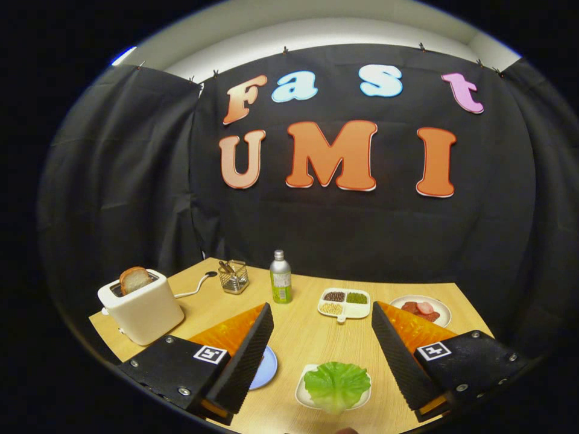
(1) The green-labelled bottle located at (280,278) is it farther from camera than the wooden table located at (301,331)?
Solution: yes
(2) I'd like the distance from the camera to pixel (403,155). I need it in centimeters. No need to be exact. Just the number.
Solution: 62
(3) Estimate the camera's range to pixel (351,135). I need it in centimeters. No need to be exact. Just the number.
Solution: 69
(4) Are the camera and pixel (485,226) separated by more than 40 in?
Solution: no
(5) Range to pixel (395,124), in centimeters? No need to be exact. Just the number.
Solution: 61
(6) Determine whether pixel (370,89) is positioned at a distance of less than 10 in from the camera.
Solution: no
